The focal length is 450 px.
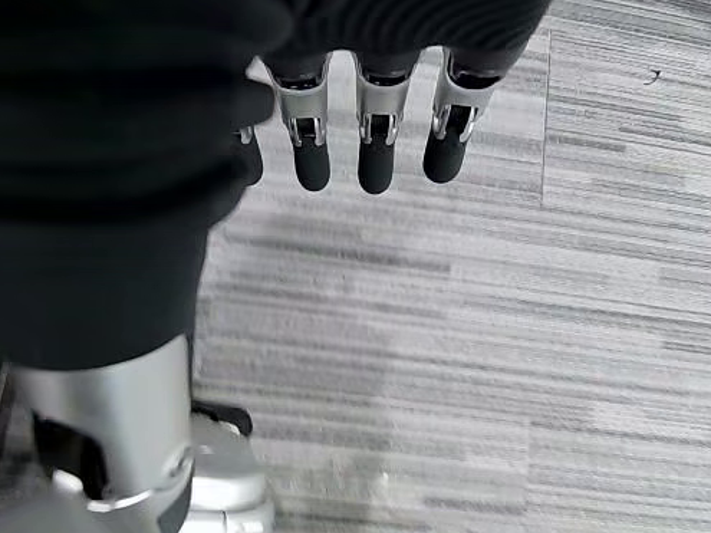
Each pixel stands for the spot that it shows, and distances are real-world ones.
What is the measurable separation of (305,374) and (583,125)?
56.4 centimetres

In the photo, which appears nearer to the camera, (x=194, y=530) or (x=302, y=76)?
(x=302, y=76)

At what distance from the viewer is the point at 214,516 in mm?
305

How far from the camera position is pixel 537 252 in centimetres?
65.9

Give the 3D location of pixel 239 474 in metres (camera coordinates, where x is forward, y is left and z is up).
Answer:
(0.324, 0.086, -0.153)

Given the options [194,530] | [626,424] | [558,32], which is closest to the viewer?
[194,530]

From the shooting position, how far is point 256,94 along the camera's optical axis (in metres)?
0.07

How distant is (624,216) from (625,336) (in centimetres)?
17.9

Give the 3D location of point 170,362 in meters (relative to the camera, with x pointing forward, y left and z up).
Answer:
(0.080, 0.033, -0.017)

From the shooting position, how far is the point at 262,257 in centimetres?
63.5

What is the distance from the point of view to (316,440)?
1.901ft

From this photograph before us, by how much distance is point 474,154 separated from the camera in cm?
69.2

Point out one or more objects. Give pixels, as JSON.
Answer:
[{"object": "grey floor", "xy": [655, 285]}]

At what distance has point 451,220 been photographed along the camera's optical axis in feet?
2.18

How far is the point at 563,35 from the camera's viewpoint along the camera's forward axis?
757 mm

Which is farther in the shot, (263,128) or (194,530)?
(263,128)

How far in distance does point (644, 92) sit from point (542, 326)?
0.42 meters

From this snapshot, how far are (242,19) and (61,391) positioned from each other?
62 millimetres
